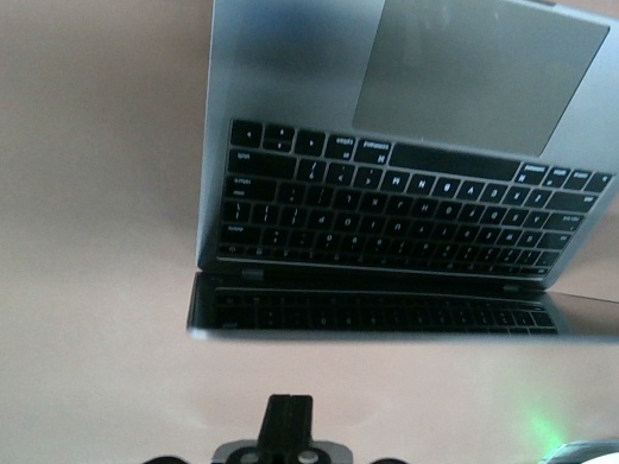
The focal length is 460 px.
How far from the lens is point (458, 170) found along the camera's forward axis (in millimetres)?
306

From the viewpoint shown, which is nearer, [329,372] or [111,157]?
[111,157]

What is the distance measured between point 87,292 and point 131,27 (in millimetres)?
191

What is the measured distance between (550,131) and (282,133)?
0.174 m

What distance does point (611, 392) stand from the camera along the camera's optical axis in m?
0.536

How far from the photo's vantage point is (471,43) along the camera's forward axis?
0.841 feet

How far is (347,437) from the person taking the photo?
0.511 m

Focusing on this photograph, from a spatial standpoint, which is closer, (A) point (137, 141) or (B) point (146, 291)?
(A) point (137, 141)

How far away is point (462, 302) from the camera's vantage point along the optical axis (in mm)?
364

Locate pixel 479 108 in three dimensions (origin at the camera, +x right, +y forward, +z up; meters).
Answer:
(0.104, 0.281, 0.075)

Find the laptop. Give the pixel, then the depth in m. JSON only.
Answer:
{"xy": [410, 196], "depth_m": 0.315}

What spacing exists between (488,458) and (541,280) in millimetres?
349

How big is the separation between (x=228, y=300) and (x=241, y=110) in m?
0.126

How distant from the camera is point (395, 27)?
246 mm

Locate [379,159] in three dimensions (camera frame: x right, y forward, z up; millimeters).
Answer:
(44, 293, 46)

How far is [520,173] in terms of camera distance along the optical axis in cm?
31.4

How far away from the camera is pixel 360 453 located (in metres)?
0.541
